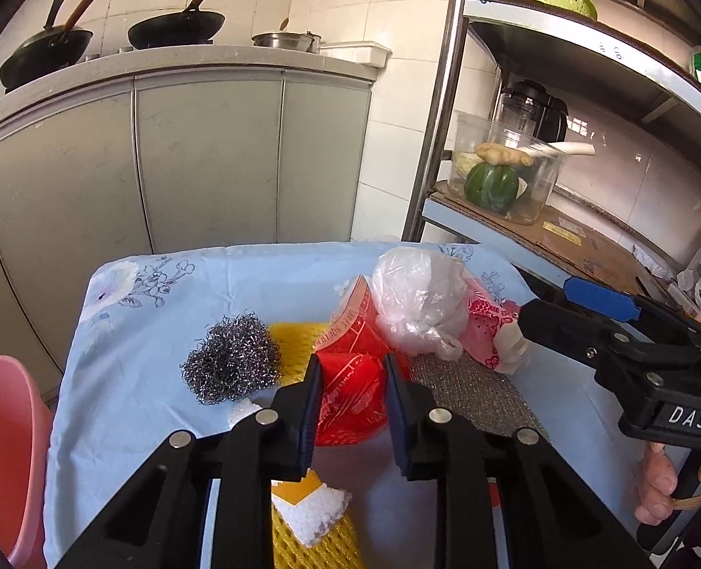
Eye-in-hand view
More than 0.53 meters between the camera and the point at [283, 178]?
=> yes
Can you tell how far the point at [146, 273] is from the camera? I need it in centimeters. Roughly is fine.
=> around 24 centimeters
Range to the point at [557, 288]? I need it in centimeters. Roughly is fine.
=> around 39 centimeters
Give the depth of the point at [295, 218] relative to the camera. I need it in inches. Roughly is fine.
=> around 37 inches
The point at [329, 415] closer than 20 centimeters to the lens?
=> yes
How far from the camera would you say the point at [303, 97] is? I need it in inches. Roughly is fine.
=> around 28 inches
